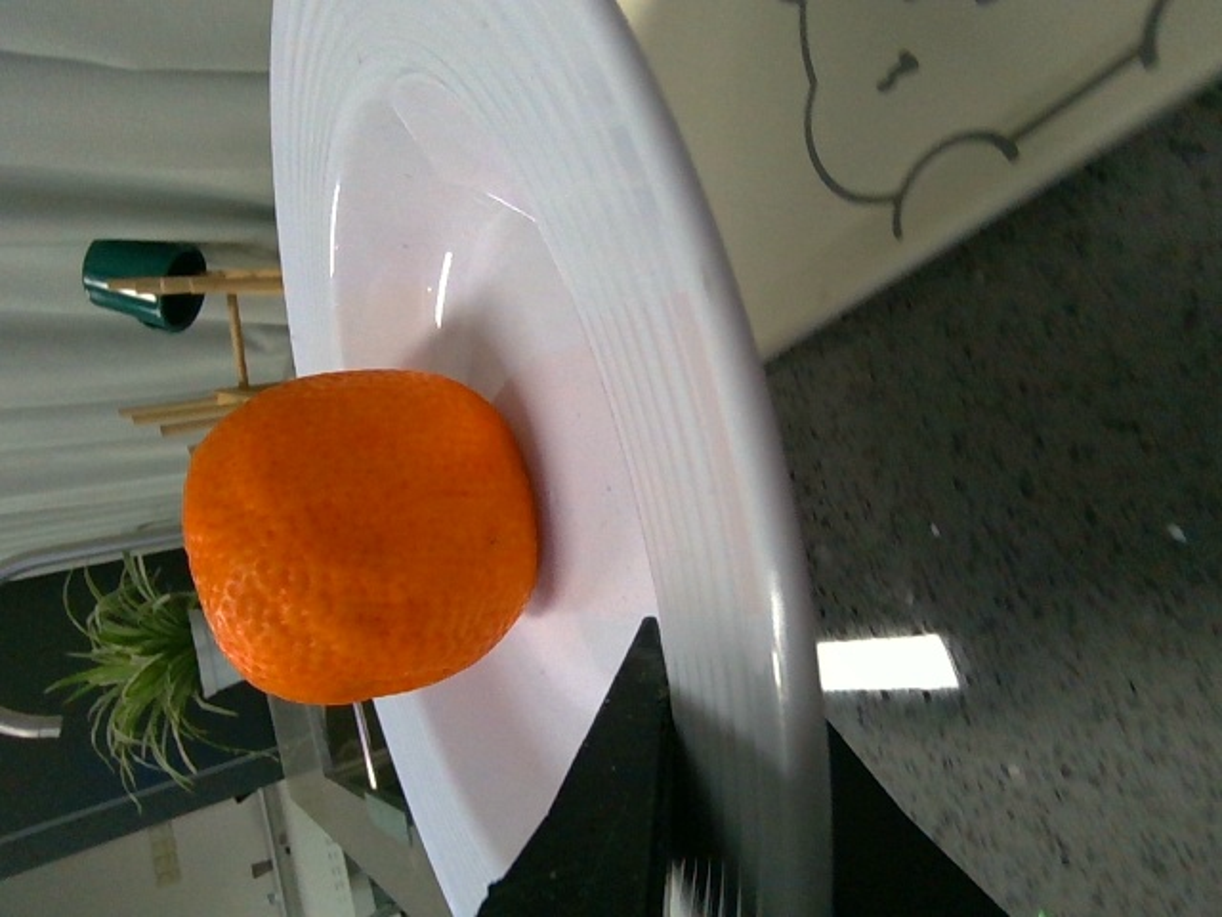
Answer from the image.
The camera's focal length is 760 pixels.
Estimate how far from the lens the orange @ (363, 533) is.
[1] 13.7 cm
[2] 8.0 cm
1
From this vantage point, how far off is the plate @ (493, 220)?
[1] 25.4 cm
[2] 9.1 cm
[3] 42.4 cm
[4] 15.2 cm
4
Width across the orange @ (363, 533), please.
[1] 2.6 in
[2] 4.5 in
1
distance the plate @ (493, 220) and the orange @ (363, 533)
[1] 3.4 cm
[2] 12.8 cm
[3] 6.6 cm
3
